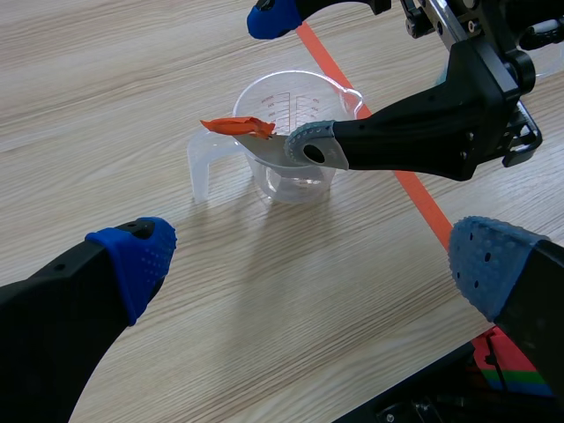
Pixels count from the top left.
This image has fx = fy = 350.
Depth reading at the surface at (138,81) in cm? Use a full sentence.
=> Relative to the camera, the surface at (138,81) sits at a depth of 37.4 cm.
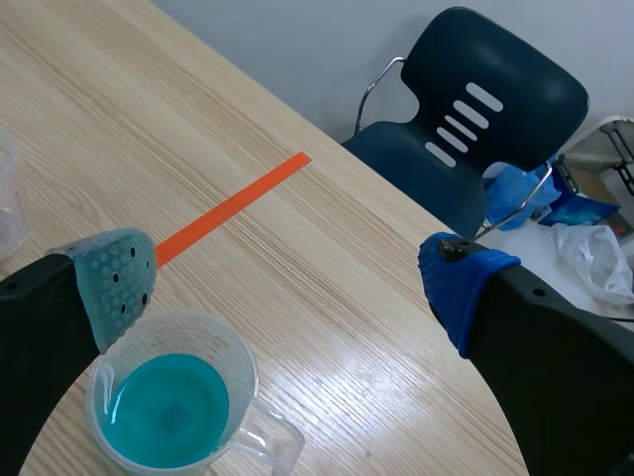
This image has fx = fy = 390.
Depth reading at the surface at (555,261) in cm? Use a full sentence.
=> Relative to the camera, the surface at (555,261) sits at a depth of 212.7 cm.
